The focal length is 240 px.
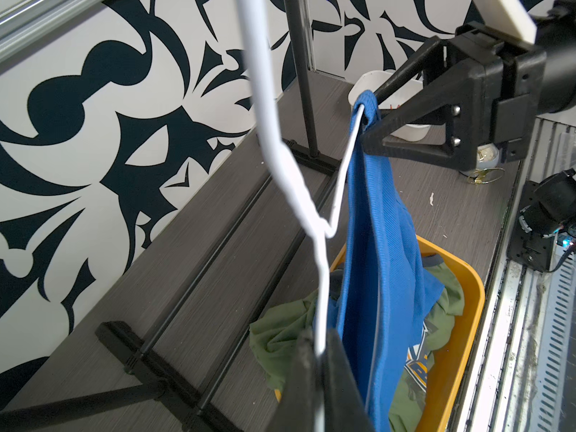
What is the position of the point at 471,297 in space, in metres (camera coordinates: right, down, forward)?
(0.319, 0.133, 0.390)

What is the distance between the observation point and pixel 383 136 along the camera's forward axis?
6.70 inches

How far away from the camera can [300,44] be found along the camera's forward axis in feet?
1.302

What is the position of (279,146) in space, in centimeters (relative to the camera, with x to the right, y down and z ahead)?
(-0.2, -2.1, 7.8)

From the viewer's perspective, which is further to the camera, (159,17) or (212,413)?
(159,17)

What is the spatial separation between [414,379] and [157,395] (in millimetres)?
419

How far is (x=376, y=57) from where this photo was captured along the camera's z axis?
0.712 metres

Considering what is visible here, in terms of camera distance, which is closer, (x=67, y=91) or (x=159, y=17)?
(x=67, y=91)

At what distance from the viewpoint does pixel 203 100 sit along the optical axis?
0.622 m

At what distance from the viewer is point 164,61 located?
0.522m

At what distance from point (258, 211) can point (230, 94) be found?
0.318 meters

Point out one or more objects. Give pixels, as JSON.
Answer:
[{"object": "white hanger", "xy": [298, 180]}]

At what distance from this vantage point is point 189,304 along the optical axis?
55.5 cm

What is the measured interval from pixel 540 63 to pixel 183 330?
2.037ft

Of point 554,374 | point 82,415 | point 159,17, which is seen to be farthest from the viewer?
point 159,17

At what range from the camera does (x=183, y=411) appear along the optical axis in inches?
17.11

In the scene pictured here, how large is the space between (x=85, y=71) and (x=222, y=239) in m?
0.365

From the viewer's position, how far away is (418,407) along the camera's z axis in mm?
346
